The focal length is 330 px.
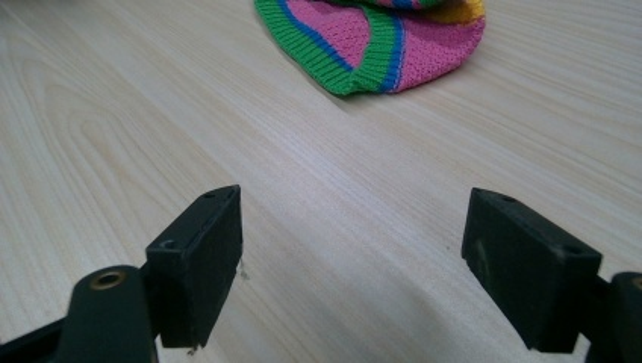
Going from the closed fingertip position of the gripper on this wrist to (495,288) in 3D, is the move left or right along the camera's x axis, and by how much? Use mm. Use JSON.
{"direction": "right", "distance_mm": 34}

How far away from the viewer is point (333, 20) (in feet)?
0.72

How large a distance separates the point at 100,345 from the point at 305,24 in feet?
0.72

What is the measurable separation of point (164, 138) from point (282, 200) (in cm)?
7.9

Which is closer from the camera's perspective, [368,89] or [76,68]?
[368,89]

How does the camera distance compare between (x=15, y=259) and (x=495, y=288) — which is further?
(x=15, y=259)

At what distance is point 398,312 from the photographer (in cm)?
12.0

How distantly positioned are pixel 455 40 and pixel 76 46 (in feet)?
0.85

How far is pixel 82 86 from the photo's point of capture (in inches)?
8.21

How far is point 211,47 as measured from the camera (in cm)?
22.2

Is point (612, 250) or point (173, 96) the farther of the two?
point (173, 96)

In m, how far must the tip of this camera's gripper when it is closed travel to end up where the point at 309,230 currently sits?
0.04

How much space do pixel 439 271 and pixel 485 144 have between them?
7.1cm

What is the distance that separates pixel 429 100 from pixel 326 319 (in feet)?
0.41

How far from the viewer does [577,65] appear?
18.7 cm

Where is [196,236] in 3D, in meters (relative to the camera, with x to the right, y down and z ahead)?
(-0.026, 0.011, 0.068)

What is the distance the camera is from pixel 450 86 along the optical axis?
0.605ft

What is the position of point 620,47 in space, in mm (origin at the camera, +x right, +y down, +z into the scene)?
(176, -79, 193)

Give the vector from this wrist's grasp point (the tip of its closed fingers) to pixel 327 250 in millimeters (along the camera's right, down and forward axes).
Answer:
(-6, 22, 23)

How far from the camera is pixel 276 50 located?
215 millimetres

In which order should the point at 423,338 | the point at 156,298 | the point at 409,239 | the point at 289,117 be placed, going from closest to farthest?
the point at 156,298
the point at 423,338
the point at 409,239
the point at 289,117

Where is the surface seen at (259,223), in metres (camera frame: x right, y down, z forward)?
(-0.027, 0.018, 0.145)

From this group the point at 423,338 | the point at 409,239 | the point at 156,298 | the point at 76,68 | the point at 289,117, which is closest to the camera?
the point at 156,298

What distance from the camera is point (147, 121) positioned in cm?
18.6

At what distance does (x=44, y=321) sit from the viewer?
0.13 metres

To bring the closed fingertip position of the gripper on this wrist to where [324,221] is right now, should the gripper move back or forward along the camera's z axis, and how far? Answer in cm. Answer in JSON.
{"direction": "forward", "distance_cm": 3.1}

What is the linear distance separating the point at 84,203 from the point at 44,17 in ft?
0.68
